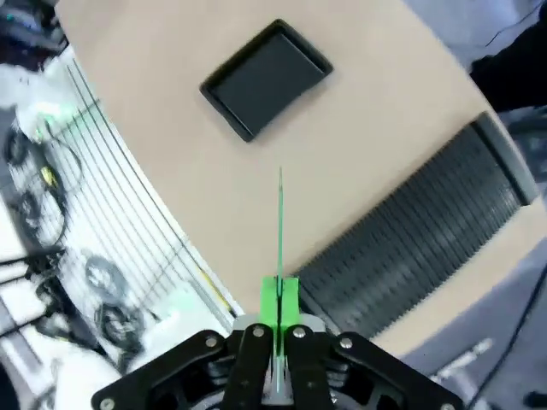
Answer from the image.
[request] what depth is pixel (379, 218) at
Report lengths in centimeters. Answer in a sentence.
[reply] Pixel (379, 218) appears at a camera distance of 47.3 cm.
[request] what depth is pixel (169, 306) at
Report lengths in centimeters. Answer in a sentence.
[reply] Pixel (169, 306) appears at a camera distance of 70.2 cm.
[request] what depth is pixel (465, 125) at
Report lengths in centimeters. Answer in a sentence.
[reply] Pixel (465, 125) appears at a camera distance of 45.1 cm.
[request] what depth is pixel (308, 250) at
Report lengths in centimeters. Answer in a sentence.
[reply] Pixel (308, 250) appears at a camera distance of 51.7 cm.
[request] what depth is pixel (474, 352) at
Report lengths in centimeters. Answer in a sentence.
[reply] Pixel (474, 352) appears at a camera distance of 131.4 cm.
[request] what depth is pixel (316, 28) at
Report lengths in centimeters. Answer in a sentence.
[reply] Pixel (316, 28) appears at a camera distance of 47.7 cm.
